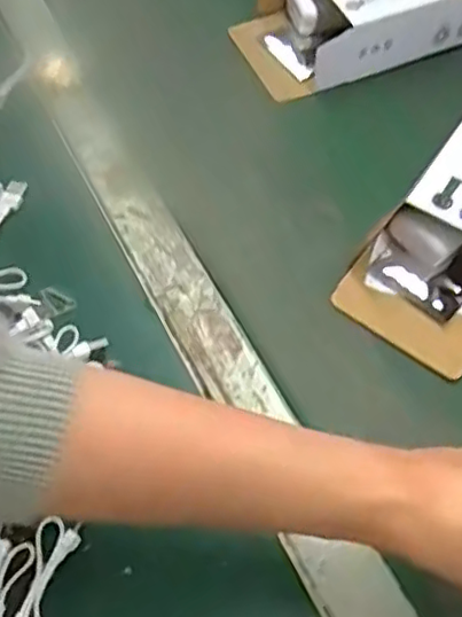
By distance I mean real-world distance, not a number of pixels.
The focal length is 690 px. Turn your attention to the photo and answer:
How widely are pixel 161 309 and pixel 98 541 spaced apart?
0.14 meters

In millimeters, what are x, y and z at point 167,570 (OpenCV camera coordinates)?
(-32, 133, 364)

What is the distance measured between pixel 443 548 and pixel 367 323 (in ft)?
0.64

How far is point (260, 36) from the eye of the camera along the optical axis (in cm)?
57.4

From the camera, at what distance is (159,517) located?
10.91 inches

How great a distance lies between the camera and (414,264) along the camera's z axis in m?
0.47

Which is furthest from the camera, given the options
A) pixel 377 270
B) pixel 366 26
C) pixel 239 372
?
pixel 366 26

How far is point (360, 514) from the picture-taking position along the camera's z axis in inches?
10.79

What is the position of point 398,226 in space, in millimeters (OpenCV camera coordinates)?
(112, -56, 467)

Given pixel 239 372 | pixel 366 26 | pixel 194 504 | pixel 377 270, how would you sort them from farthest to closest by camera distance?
pixel 366 26 > pixel 377 270 > pixel 239 372 > pixel 194 504

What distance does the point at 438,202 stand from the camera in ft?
1.45

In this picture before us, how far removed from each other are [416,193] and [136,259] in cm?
18.7

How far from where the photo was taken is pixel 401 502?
27.5 cm

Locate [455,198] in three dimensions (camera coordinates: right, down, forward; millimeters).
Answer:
(143, -70, 442)

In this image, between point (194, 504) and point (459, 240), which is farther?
point (459, 240)

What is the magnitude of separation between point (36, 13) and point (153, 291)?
412mm

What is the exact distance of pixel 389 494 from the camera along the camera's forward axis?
0.903ft

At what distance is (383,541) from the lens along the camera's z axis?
0.913 feet

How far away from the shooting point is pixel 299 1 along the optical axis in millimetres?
567

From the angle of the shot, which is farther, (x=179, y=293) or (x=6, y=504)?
(x=179, y=293)

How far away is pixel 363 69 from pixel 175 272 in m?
0.24

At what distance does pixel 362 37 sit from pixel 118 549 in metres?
0.41

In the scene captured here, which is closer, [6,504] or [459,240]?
[6,504]
